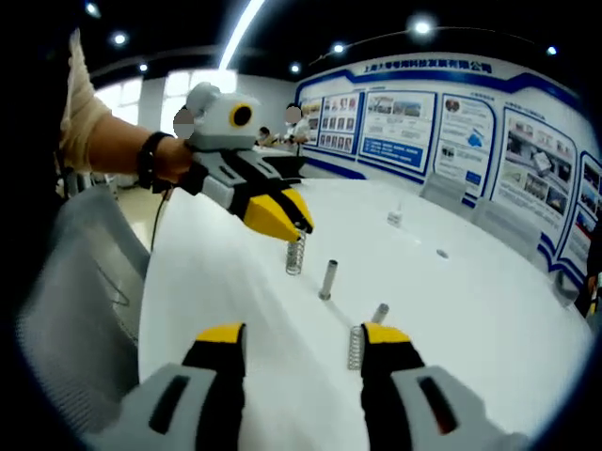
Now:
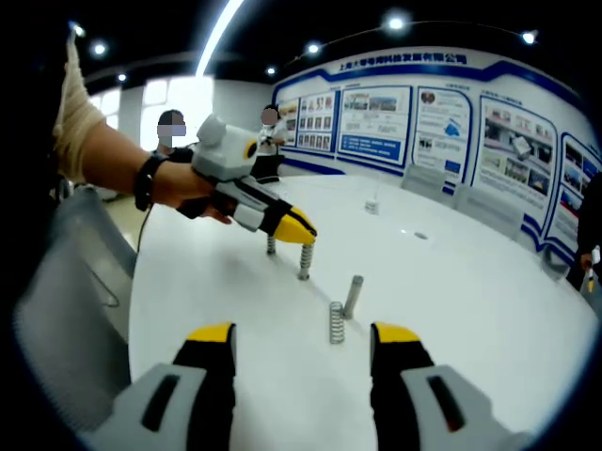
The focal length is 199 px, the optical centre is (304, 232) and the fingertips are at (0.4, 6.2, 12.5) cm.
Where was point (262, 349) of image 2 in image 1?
[277, 369]
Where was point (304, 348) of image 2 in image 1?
[320, 371]
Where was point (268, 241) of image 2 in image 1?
[289, 250]
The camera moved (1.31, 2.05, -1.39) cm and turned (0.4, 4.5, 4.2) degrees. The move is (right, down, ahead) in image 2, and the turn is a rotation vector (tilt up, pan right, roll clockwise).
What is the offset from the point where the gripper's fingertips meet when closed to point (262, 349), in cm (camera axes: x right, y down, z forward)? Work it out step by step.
Match in image 1: (277, 369)
Lens distortion: too large to triangulate
Depth by eye ≈ 16.6 cm
Right of the camera ≈ -4.0 cm
Down from the camera ≈ 11.3 cm
From the fingertips = (right, down, depth) − fingertips = (-4.0, 11.3, 16.6) − (0.4, 6.2, 12.5) = (-4.4, 5.1, 4.1) cm
Would closing now pinch that exact spot? no
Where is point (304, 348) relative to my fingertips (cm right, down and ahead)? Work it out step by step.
Match in image 1: (320, 371)
Lens distortion: too large to triangulate
Depth by eye ≈ 17.3 cm
Right of the camera ≈ 0.0 cm
Down from the camera ≈ 11.5 cm
From the fingertips = (right, down, depth) − fingertips = (0.0, 11.5, 17.3) − (0.4, 6.2, 12.5) = (-0.4, 5.3, 4.8) cm
Would closing now pinch that exact spot? no
